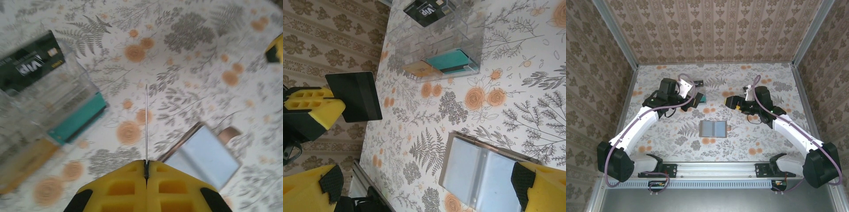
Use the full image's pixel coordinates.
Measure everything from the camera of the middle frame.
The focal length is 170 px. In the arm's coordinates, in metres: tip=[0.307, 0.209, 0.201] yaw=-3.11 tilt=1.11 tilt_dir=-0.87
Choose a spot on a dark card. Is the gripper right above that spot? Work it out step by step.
Dark card: at (356, 96)
Spot straight below the gripper: (550, 166)
Gap right in the image ~ -0.136 m
Gap up in the image ~ 0.090 m
Image right, in the arm's axes = (cos(yaw), sin(yaw)) = (cos(-3.11), sin(-3.11)) = (-1.000, -0.032)
Image up, in the arm's axes = (-sin(yaw), cos(yaw)) = (0.032, -1.000)
Move = gap right * image right + gap up * image up = -0.136 * (-1.000, -0.032) + 0.090 * (0.032, -1.000) = (0.139, -0.086) m
Target = tip + move = (0.307, 0.209) + (0.139, -0.086) = (0.446, 0.123) m
Length of the move = sqrt(0.139**2 + (-0.086)**2) = 0.163 m
Lined up (within 0.02 m)? 0.163 >= 0.02, so no
